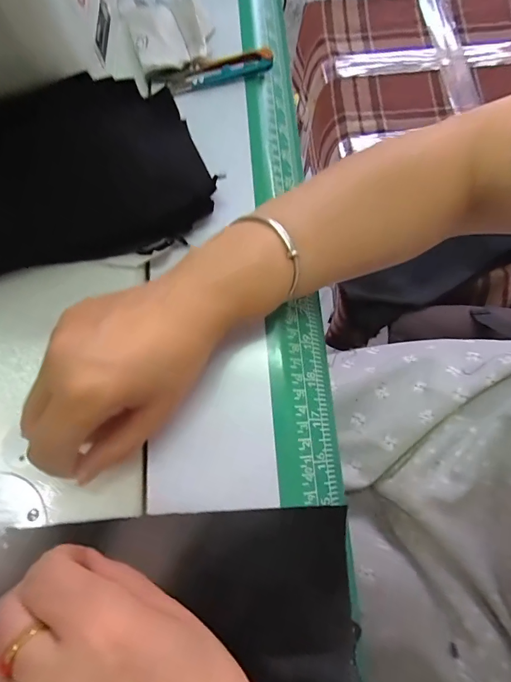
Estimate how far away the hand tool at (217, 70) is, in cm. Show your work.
Edges: (148, 86), (273, 58)
Actual size across the line of sight: about 10.2 cm
Size in the image = sqrt((273 - 148)^2 + (86 - 58)^2) = 128 px
Focal length: about 370 px
Distance = focal length * actual size / size in the image = 370 * 10.2 / 128 = 29.5 cm
